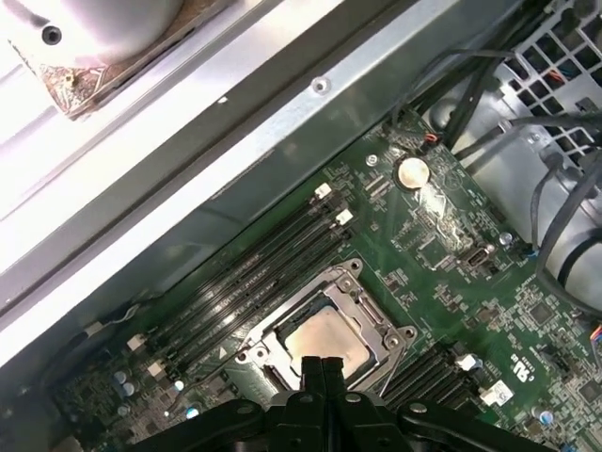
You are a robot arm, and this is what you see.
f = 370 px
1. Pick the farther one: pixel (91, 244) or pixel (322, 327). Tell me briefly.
It would be pixel (322, 327).
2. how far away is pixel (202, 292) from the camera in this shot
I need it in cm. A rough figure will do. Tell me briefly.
It's 24 centimetres away.
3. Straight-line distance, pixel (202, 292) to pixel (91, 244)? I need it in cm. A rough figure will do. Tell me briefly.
approx 15 centimetres
